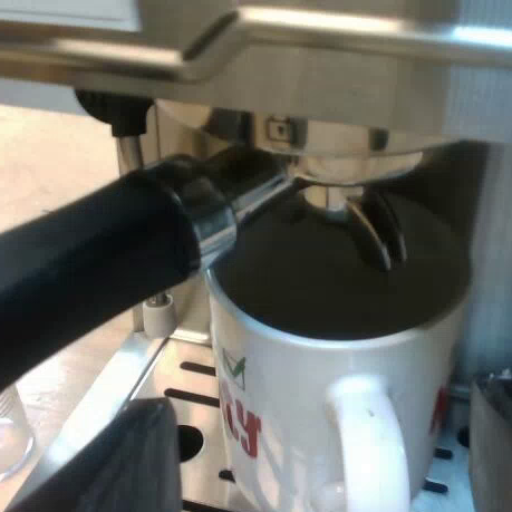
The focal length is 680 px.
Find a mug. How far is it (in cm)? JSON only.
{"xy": [331, 421], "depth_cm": 19.4}
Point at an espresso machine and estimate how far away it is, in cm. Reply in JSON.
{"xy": [510, 114], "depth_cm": 10.0}
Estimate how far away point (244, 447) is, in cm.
22.6
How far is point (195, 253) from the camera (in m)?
0.145
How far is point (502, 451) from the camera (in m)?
0.109
